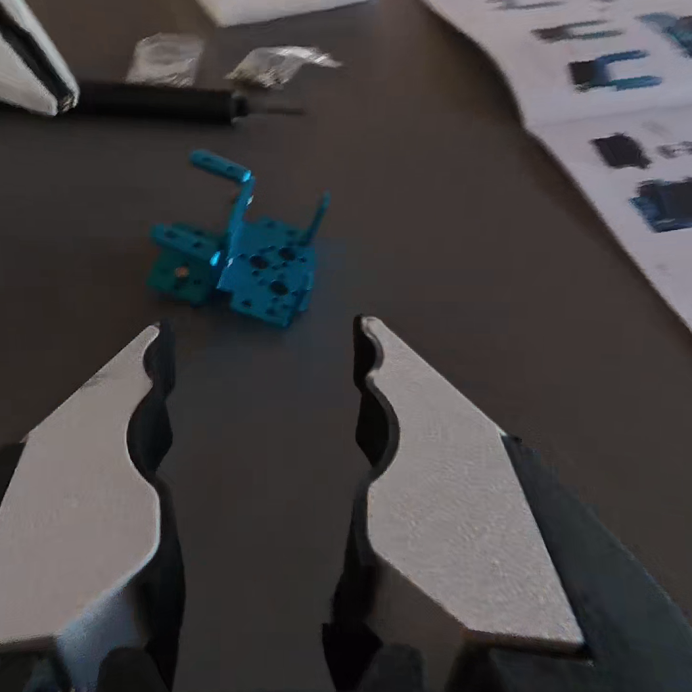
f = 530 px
What's the depth to the spot at 510,22? Answer in a sentence.
As far as I can tell, the spot at 510,22 is 35.6cm from the camera.
Which one is farther, camera-wise: the spot at 69,18 or the spot at 450,564? Answer in a sentence.
Between the spot at 450,564 and the spot at 69,18, the one that lies farther from the camera is the spot at 69,18.
Compare the spot at 348,471 with the spot at 622,115: which one is closer to the camera? Answer in a sentence.
Comparing the spot at 348,471 and the spot at 622,115, the smaller distance from the camera belongs to the spot at 348,471.
please estimate depth for the spot at 366,284
Answer in a sentence.
The estimated depth of the spot at 366,284 from the camera is 22.6cm.
Give me the range from the camera to the spot at 577,254. Answer in a sentence.
In this image, the depth of the spot at 577,254 is roughly 24.8cm.
If you stretched a string from the spot at 366,284 straight to the spot at 348,471, how long would it be? Answer in a sentence.
The actual distance between the spot at 366,284 and the spot at 348,471 is close to 8.4cm.
Q: distance between the spot at 450,564 and the spot at 577,254? Answer in a sentence.
Going straight from the spot at 450,564 to the spot at 577,254 covers 20.6cm.
What is the true 3D distance from the spot at 510,22 to the spot at 69,18? Answer in a sentence.
A string stretched from the spot at 510,22 to the spot at 69,18 would measure 28.7cm.
